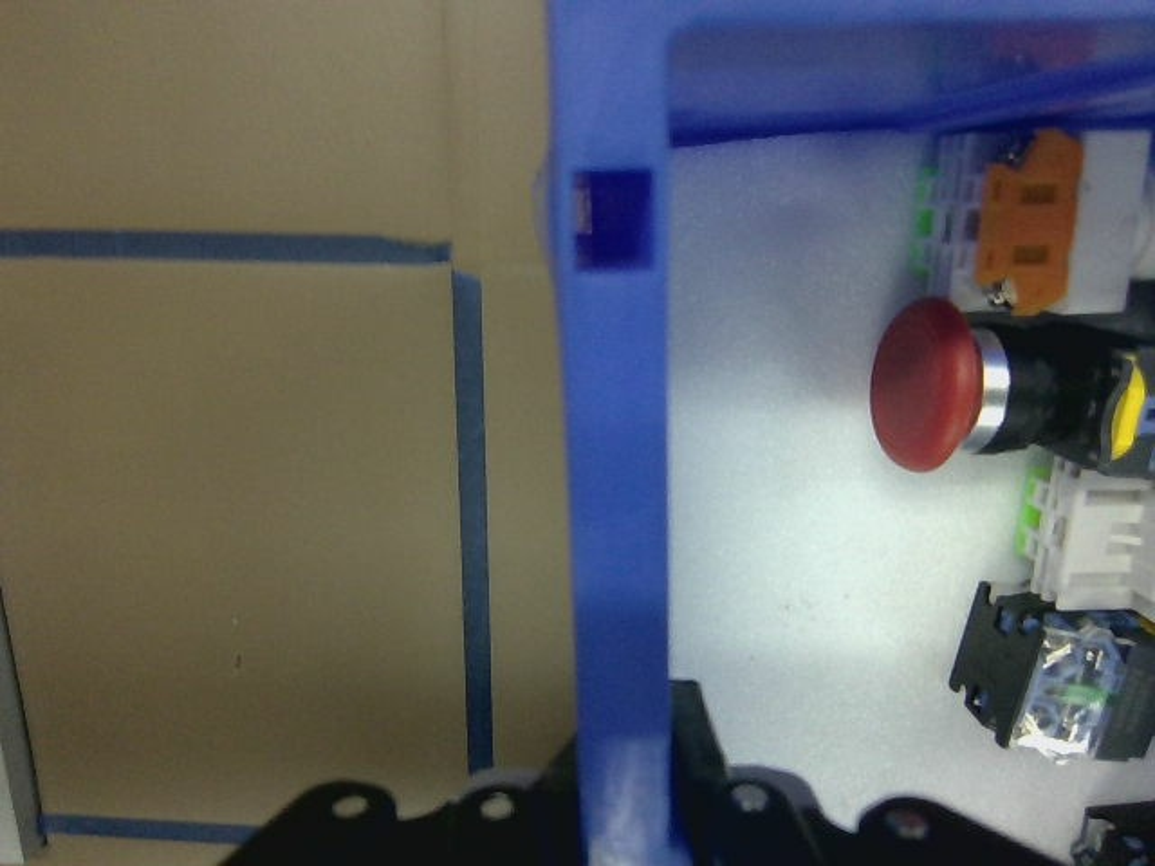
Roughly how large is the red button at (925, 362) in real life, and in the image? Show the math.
Actual size ~ 5.2 cm
Edge pixels: (925, 300), (925, 469)
Size in the image = 469 - 300 = 169 px
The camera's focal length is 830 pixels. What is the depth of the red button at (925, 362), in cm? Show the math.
Depth = focal length * actual size / size in the image = 830 * 5.2 / 169 = 25.5 cm
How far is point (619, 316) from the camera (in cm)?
9.2
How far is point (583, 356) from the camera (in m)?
0.093
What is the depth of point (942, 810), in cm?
11.2
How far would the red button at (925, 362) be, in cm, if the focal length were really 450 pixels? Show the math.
Depth = focal length * actual size / size in the image = 450 * 5.2 / 169 = 13.8 cm
